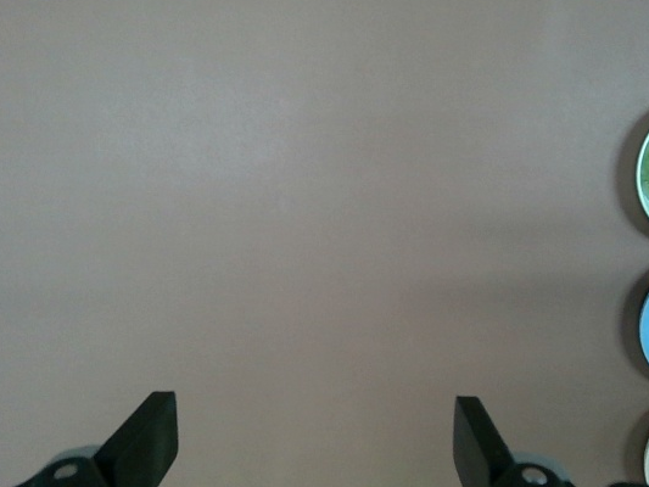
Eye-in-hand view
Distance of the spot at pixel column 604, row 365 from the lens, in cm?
Approx. 63.0 centimetres
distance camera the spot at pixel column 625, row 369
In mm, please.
Approx. 629 millimetres
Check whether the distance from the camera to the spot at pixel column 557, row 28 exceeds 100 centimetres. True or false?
False
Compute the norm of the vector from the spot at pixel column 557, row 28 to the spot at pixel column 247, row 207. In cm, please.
Approx. 45.4 centimetres
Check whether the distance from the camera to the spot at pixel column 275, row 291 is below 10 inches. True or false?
False
